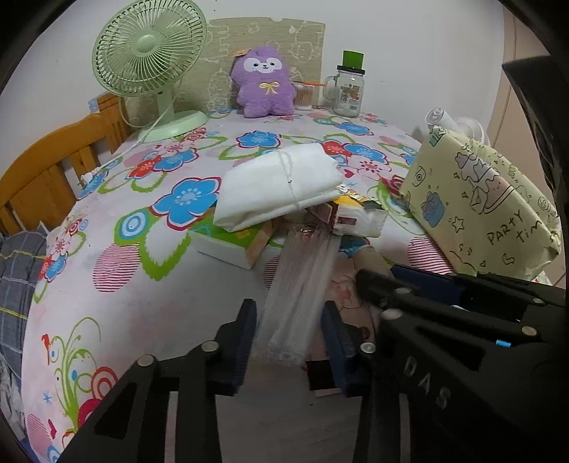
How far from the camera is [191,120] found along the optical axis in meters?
0.383

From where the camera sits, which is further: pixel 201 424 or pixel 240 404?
pixel 240 404

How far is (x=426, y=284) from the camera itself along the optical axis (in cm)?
11.6

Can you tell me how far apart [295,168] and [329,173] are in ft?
0.077

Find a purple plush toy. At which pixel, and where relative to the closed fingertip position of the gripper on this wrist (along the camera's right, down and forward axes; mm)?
(265, 84), offset (-48, -403, 257)

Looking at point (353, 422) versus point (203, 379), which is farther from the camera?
point (353, 422)

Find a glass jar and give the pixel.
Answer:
(350, 93)

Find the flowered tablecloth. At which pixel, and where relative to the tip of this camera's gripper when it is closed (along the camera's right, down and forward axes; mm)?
[149, 303], offset (-101, 5, 5)

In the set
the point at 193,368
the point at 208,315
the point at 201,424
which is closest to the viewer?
the point at 201,424

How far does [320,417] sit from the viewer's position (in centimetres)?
9.5

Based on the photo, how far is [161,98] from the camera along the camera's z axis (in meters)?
0.336

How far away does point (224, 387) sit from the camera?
0.061 meters

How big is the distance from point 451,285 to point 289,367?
0.107 metres

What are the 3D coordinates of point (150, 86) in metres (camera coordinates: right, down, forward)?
(-0.246, -0.293, 0.253)

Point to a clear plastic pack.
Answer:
(302,278)

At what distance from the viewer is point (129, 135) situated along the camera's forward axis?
427 mm

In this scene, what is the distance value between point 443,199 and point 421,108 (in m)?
0.807

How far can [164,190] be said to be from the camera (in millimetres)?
230

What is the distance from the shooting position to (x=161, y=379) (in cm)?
6.0

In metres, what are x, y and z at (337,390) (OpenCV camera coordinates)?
(0.029, 0.080, 0.104)

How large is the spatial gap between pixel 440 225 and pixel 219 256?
0.200 m

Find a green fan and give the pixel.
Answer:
(149, 57)

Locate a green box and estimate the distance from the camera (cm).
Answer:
(221, 246), 15.0 cm
